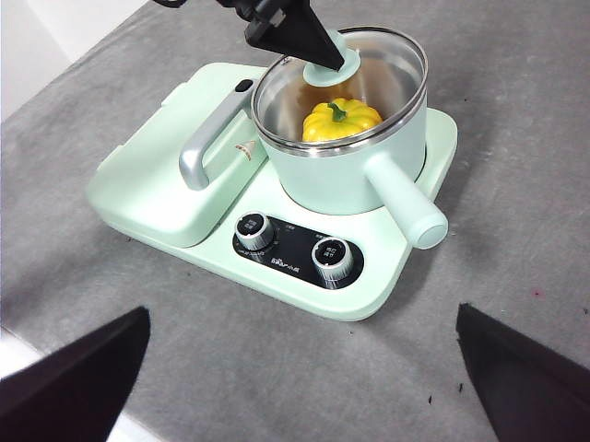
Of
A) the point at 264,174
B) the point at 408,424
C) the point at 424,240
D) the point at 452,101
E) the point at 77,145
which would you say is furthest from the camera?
the point at 77,145

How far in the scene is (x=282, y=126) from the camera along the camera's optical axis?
0.399 metres

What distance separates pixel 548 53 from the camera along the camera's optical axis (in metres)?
0.538

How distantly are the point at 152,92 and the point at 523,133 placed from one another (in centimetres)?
58.4

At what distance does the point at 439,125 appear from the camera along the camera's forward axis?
1.421 feet

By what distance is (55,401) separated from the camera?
84 mm

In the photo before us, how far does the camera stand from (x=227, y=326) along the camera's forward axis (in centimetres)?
41.4

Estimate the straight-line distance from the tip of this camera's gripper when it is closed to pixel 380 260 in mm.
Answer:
240

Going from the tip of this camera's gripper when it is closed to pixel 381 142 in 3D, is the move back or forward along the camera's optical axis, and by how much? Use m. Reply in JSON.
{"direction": "forward", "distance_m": 0.203}

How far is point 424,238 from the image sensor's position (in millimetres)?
288

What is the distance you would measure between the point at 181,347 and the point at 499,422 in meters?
0.362

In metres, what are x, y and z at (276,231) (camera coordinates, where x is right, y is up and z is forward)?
(-0.025, -0.011, 0.400)

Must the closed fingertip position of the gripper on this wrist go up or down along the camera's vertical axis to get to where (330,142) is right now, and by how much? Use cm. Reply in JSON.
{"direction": "up", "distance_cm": 9.0}

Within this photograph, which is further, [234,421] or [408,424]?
[234,421]

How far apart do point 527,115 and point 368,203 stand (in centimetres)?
25.1

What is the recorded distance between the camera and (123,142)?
0.657 meters

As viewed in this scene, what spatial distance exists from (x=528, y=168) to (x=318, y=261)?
26.0 cm

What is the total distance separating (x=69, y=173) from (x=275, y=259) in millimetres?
434

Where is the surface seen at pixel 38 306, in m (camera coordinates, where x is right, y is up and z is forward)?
(-0.311, -0.102, 0.492)

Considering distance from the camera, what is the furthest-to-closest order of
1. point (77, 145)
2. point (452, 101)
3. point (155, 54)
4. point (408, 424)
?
point (155, 54)
point (77, 145)
point (452, 101)
point (408, 424)

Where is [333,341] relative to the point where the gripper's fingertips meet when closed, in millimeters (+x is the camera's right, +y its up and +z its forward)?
(27, -81, 255)

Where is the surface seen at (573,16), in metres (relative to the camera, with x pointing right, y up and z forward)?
(0.375, 0.282, 0.571)

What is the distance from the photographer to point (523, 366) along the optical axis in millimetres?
89

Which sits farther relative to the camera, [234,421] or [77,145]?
[77,145]

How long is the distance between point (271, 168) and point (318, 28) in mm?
176

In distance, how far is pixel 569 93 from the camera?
1.602ft

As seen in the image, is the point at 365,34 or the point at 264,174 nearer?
the point at 365,34
